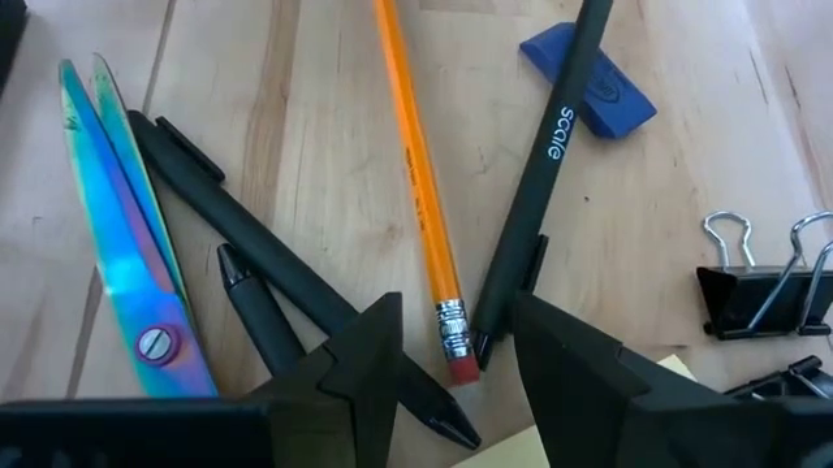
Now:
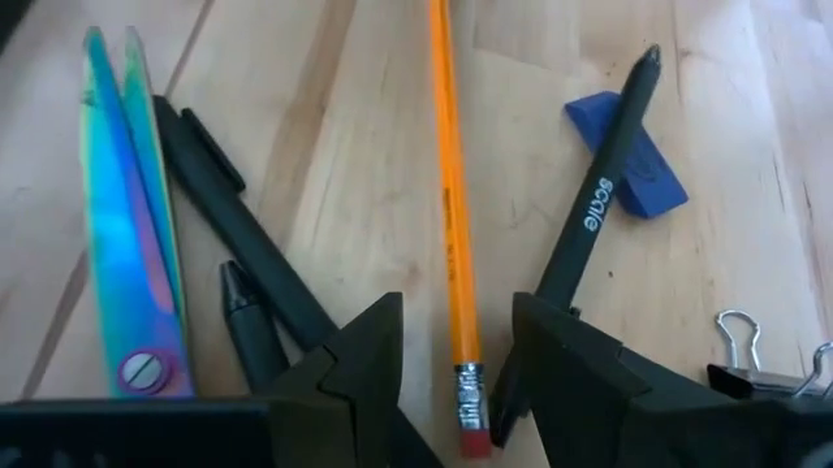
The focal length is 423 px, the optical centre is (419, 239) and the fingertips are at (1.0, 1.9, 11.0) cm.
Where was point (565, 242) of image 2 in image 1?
[529, 175]
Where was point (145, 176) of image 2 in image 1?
[131, 180]
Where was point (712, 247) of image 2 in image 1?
[692, 155]
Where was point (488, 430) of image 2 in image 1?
[474, 357]
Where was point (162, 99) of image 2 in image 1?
[136, 113]
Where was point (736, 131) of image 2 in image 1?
[705, 34]
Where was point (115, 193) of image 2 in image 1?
[107, 199]
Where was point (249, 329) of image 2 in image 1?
[249, 298]
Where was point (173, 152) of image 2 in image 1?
[153, 156]
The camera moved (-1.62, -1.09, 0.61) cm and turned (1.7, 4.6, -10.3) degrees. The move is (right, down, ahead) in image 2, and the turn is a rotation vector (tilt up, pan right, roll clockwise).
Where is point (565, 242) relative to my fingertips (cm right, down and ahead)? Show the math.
In image 1: (529, 175)
Lens distortion: small
With the camera's turn undone = (529, 175) rotated by (-1.7, -4.6, 10.3) degrees = (502, 206)
Shift in x = 502 - 565 = -63 px
Pixels from centre = 502 - 419 = 83 px
Depth = (focal length · move right - pixels from centre · move ahead) / shift = (423 · (-1.62) - 83 · 0.61) / (-63) = (-685.26 - 50.63) / (-63) = -735.89 / (-63) = 11.7 cm
Right of the camera = (x - centre x) · depth / focal length = (565 - 419) · 11.7 / 423 = 4.0 cm
Down from the camera = (y - centre y) · depth / focal length = (242 - 239) · 11.7 / 423 = 0.1 cm
Offset = (right, down, depth) - fingertips = (4.0, 0.1, 11.7) - (1.0, 1.9, 11.0) = (3.0, -1.8, 0.7) cm
Between the fingers? maybe
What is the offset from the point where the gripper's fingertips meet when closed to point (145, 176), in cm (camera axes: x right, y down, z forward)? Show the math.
In image 1: (131, 180)
Lens distortion: small
With the camera's turn undone = (131, 180) rotated by (-1.7, -4.6, 10.3) degrees = (96, 133)
Shift in x = 96 - 145 = -49 px
Pixels from centre = 96 - 419 = -323 px
Depth = (focal length · move right - pixels from centre · move ahead) / shift = (423 · (-1.62) - (-323) · 0.61) / (-49) = (-685.26 - (-197.03)) / (-49) = -488.23 / (-49) = 10.0 cm
Right of the camera = (x - centre x) · depth / focal length = (145 - 419) · 10.0 / 423 = -6.5 cm
Down from the camera = (y - centre y) · depth / focal length = (176 - 239) · 10.0 / 423 = -1.5 cm
Offset = (right, down, depth) - fingertips = (-6.5, -1.5, 10.0) - (1.0, 1.9, 11.0) = (-7.5, -3.4, -1.0) cm
Between the fingers? no
